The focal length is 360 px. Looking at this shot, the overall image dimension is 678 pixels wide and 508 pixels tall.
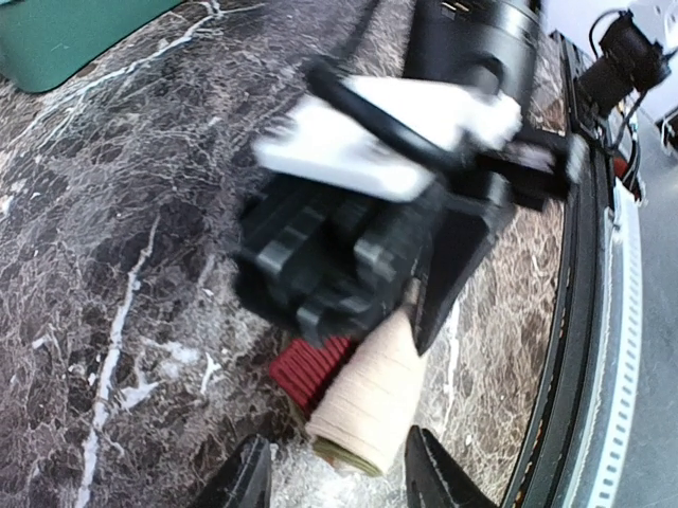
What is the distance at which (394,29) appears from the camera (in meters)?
0.293

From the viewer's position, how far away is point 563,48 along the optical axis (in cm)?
43.6

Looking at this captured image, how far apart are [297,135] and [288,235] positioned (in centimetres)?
2.7

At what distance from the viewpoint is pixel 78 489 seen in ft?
0.369

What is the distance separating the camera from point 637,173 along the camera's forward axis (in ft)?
1.142

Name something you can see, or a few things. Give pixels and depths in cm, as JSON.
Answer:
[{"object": "red cuff", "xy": [309, 372], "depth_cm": 13.8}]

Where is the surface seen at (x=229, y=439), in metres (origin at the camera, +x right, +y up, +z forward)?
(-0.045, -0.081, 0.143)

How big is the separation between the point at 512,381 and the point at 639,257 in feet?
0.778

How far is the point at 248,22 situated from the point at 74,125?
0.156 meters

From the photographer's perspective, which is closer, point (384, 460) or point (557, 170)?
point (557, 170)

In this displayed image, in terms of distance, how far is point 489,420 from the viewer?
179mm

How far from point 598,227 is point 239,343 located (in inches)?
12.59

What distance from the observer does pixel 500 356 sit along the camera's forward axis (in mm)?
196

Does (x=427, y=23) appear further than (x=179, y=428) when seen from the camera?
No

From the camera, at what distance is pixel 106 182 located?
6.61 inches

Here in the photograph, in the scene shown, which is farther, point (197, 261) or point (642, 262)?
point (642, 262)

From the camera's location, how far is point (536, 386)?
0.196 meters

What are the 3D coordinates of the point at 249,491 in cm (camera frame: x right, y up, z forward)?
(-1.7, -5.1, 6.5)
